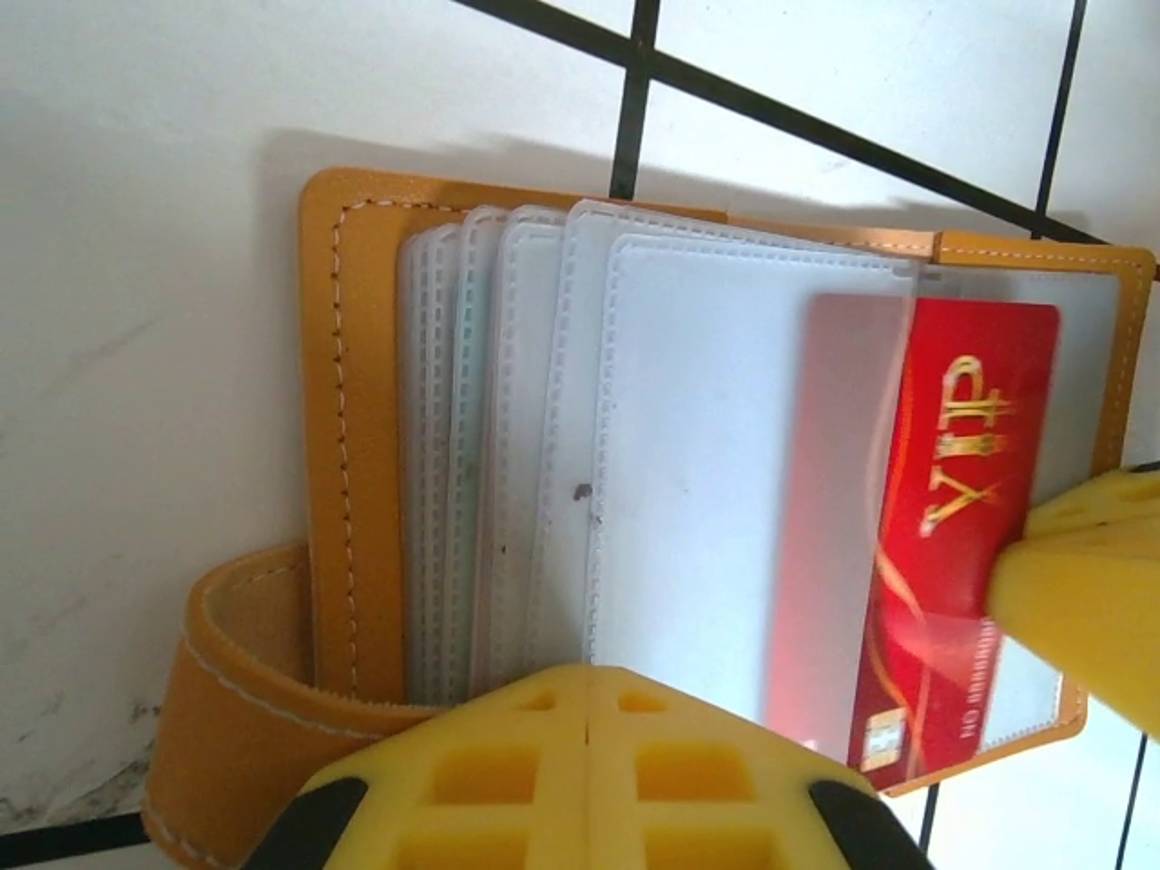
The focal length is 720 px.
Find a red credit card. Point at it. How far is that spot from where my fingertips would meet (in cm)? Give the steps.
Where the fingertips would meet: at (587, 700), depth ~ 9.4 cm
Red credit card: at (976, 372), depth ~ 11.8 cm
Forward = object depth - fingertip depth = 11.8 - 9.4 = 2.4 cm
Right of the fingertips ~ 6.5 cm
Down from the fingertips ~ -4.5 cm
Straight-line distance = sqrt(forward**2 + right**2 + down**2) = sqrt(2.4**2 + 6.5**2 + (-4.5)**2) = 8.3 cm
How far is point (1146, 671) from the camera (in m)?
0.107
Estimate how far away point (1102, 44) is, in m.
0.147
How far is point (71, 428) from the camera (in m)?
0.071
